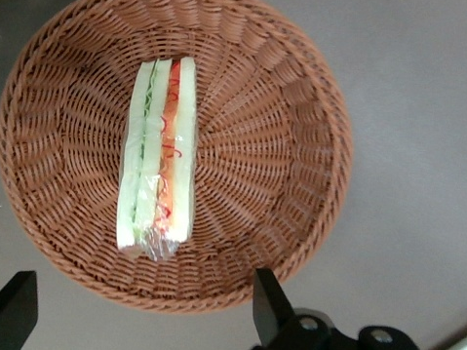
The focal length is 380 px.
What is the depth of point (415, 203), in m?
0.37
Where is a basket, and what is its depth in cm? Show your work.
Pixel: (274, 81)
Edge pixels: (21, 225), (323, 62)
Size in pixels = √((323 - 21)² + (225 - 62)²) = 343 px
True size ≈ 29.0 cm
Depth = focal length · true size / size in pixels = 380 · 29.0 / 343 = 32.1 cm
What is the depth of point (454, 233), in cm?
37.5
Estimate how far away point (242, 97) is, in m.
0.33
